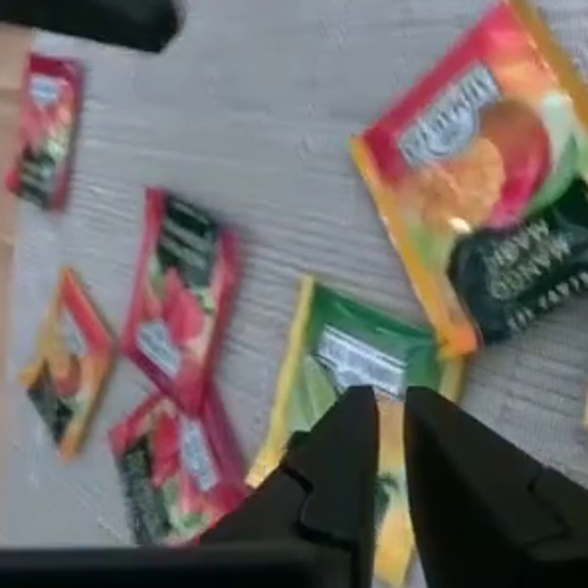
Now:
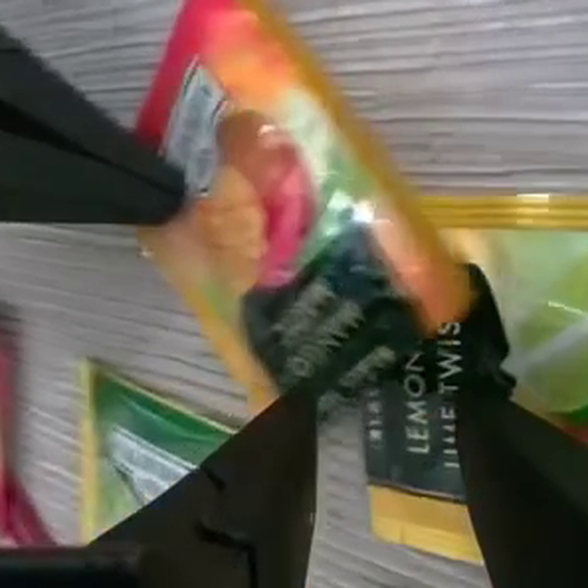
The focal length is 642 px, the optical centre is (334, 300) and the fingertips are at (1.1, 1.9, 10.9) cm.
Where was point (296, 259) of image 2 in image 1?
[523, 206]
